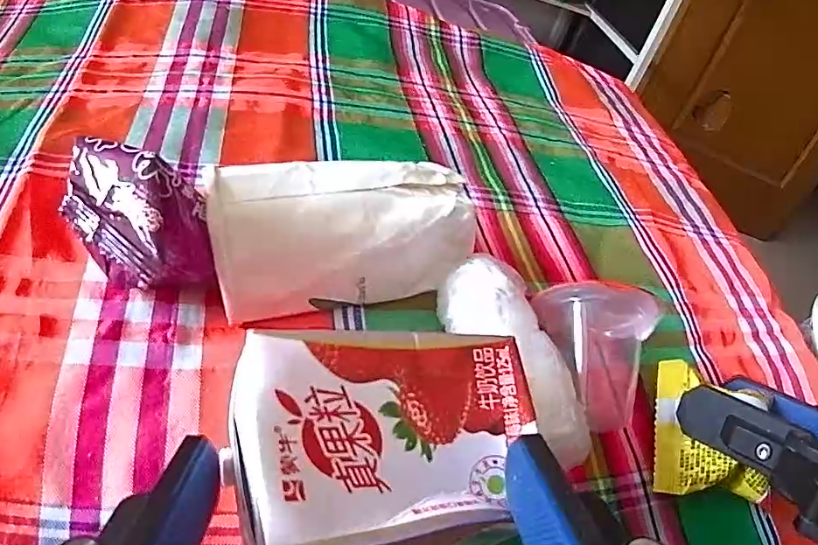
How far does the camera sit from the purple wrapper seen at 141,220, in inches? approximately 5.1 in
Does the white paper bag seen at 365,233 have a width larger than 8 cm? nope
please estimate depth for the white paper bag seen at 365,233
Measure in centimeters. approximately 15.8 cm
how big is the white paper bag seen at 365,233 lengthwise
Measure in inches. approximately 3.2 in
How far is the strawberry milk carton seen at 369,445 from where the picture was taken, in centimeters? approximately 11.3 cm
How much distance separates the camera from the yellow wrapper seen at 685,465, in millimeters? approximately 154 mm
